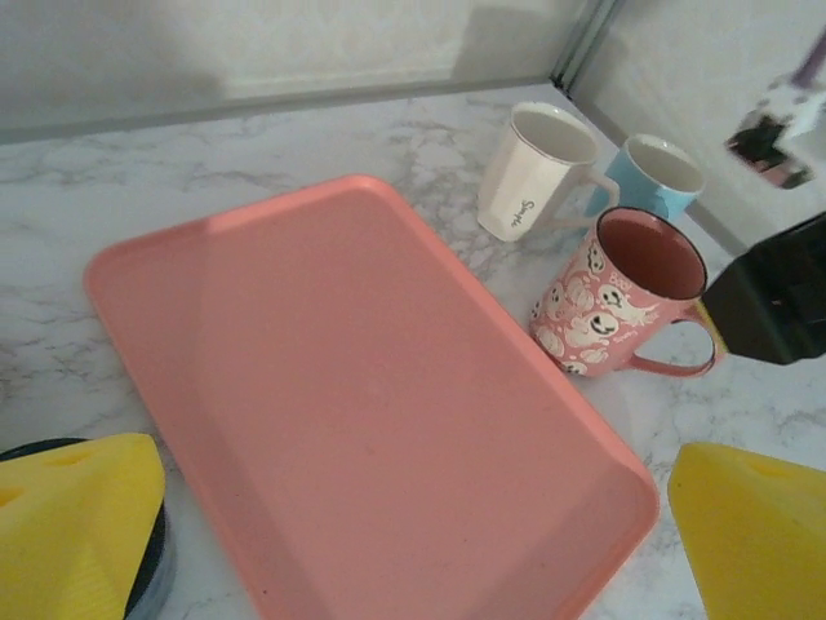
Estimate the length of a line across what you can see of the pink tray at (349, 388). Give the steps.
True span ≈ 26.8 cm
Edge pixels: (203, 509), (523, 333)
Span in pixels = √((523 - 203)² + (509 - 333)²) = 365 px
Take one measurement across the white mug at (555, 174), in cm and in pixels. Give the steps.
True span ≈ 10.3 cm
Edge pixels: (533, 227), (579, 120)
Span in pixels = √((579 - 533)² + (227 - 120)²) = 116 px
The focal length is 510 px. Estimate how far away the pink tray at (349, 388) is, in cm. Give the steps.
Depth = focal length · true span / span in pixels = 510 · 26.8 / 365 = 37.4 cm
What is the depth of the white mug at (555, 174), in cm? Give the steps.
Depth = focal length · true span / span in pixels = 510 · 10.3 / 116 = 45.3 cm
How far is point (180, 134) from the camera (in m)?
0.467
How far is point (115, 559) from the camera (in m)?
0.082
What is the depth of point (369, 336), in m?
0.390
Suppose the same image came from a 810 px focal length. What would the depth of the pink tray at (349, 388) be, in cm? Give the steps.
Depth = focal length · true span / span in pixels = 810 · 26.8 / 365 = 59.5 cm
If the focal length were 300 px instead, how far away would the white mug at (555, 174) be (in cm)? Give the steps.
Depth = focal length · true span / span in pixels = 300 · 10.3 / 116 = 26.6 cm
